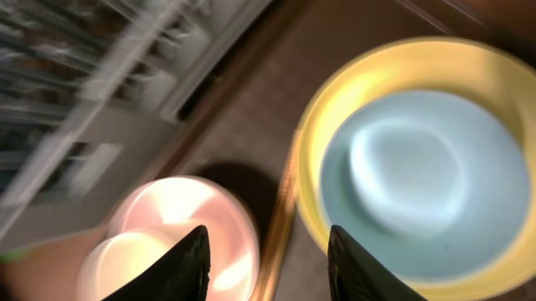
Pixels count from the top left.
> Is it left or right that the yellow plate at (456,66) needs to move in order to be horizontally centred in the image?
Left.
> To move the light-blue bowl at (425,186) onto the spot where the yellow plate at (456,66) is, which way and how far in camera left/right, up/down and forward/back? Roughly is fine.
15 mm to the right, 90 mm up, 14 mm back.
